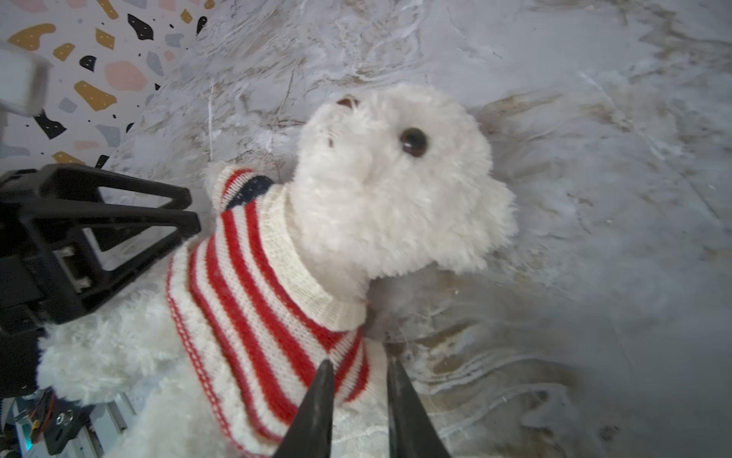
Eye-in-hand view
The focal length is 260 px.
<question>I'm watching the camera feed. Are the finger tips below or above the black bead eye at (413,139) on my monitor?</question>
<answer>Below.</answer>
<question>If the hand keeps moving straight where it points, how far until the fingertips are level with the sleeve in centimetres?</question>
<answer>12.2 centimeters.</answer>
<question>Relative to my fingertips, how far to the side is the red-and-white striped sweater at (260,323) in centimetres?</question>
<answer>Left 5.1 centimeters.</answer>
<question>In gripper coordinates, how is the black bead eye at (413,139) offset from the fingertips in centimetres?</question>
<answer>Right 2.8 centimeters, up 6.6 centimeters, forward 7.2 centimeters.</answer>
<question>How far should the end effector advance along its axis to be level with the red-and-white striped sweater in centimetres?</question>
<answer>3.8 centimeters.</answer>
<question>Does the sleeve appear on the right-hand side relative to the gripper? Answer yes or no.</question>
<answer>No.</answer>
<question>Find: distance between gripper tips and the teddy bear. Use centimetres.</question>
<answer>8.2 centimeters.</answer>
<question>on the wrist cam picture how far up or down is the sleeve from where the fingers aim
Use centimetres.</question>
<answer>Up 2.7 centimeters.</answer>
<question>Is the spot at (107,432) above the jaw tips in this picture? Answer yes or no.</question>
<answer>No.</answer>
